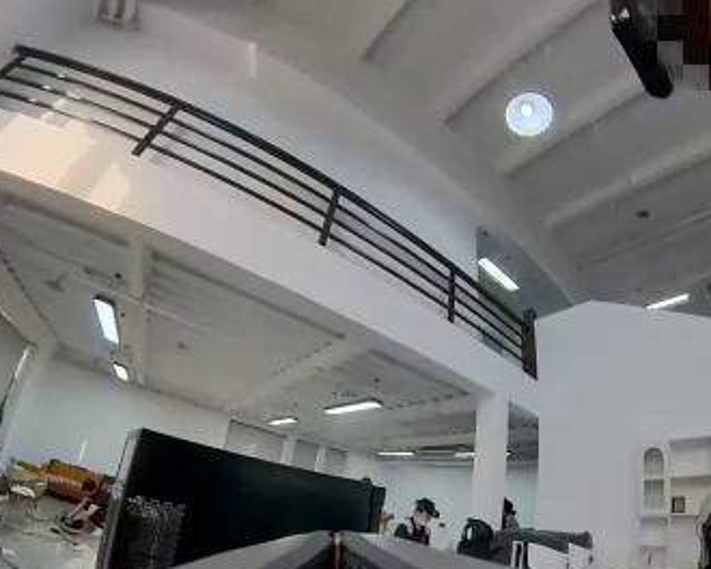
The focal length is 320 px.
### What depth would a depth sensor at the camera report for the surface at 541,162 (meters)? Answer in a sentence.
The camera depth at the surface at 541,162 is 5.30 metres.

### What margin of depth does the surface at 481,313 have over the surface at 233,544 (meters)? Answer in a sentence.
The difference in camera distance, the surface at 481,313 minus the surface at 233,544, is 3.71 metres.

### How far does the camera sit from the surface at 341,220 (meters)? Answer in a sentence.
From where the picture was taken, the surface at 341,220 is about 2.96 metres away.

